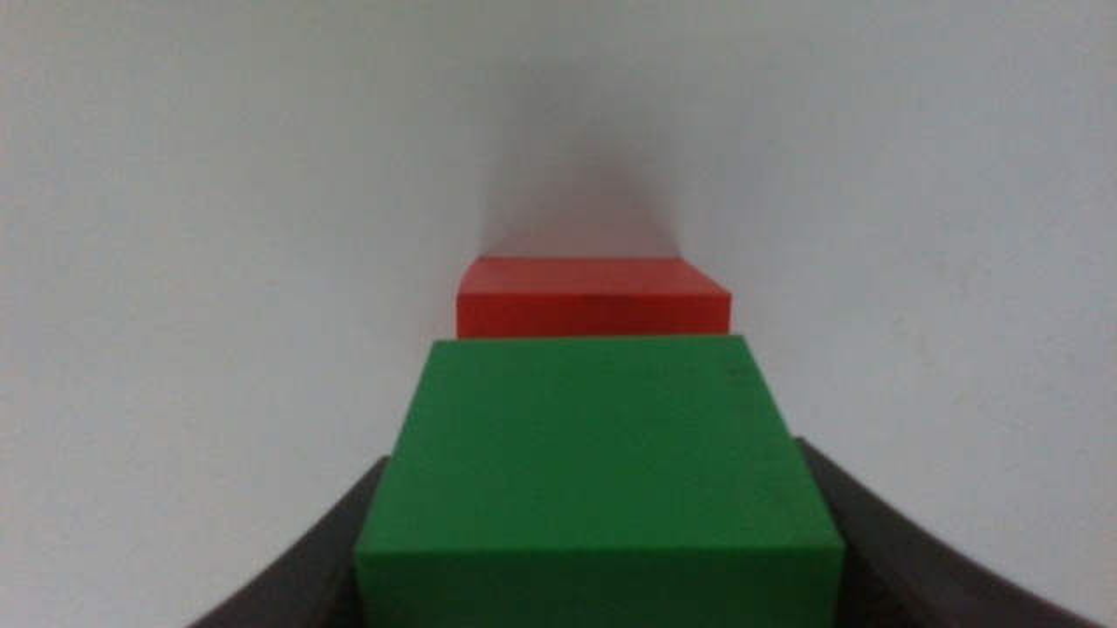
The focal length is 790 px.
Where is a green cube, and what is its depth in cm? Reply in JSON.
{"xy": [599, 499], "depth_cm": 9.4}
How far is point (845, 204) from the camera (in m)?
0.183
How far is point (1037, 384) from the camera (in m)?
0.191
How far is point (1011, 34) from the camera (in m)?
0.175
